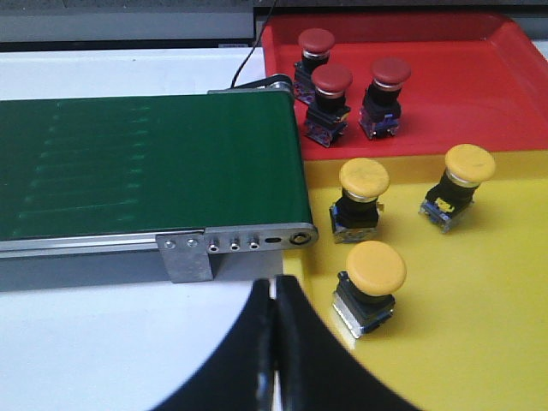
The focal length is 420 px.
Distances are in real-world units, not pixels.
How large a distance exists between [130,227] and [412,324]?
222mm

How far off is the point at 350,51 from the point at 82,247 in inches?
16.41

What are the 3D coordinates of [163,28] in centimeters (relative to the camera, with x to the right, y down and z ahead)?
(-14.7, -21.7, 54.6)

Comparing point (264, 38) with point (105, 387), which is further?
point (264, 38)

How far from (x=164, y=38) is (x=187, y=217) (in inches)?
13.89

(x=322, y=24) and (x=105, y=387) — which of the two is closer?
(x=105, y=387)

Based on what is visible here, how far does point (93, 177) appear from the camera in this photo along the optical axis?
0.322 metres

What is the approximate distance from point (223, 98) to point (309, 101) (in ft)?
0.428

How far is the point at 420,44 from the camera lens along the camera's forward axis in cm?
56.8

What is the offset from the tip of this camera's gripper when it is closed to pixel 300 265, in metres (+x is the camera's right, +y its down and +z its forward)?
(0.018, 0.021, 0.205)

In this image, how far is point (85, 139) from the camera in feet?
1.140

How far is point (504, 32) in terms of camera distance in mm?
548

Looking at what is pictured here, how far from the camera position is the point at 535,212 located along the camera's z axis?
391 mm

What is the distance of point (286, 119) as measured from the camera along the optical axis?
14.45 inches

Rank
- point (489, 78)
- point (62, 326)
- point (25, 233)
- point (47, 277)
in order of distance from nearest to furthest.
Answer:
point (25, 233), point (62, 326), point (47, 277), point (489, 78)

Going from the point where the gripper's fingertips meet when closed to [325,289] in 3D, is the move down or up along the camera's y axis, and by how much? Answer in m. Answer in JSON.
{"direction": "down", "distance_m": 0.044}

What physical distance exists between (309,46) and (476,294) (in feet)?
0.910

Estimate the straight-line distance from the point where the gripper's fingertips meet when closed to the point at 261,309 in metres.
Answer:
0.026

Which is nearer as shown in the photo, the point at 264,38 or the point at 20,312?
the point at 20,312

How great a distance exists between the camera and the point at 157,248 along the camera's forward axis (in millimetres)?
305

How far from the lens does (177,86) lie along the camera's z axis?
1.670 ft

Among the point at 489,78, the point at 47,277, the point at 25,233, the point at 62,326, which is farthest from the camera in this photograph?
the point at 489,78

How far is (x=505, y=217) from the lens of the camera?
38.8 centimetres

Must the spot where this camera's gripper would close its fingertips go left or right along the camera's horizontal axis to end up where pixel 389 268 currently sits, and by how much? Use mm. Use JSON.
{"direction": "right", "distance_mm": 70}

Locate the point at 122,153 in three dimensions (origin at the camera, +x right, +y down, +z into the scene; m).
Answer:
(-0.124, -0.034, 0.338)

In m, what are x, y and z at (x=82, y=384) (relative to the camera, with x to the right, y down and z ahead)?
(-0.136, 0.132, 0.296)

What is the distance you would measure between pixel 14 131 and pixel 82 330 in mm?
174
